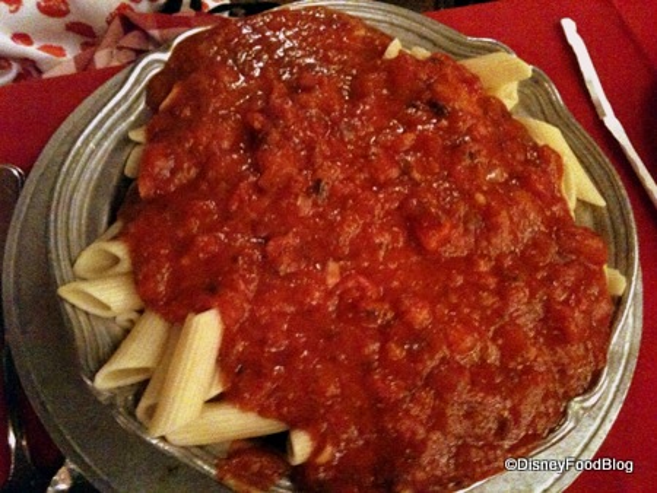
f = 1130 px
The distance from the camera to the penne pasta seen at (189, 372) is 42.4 cm.
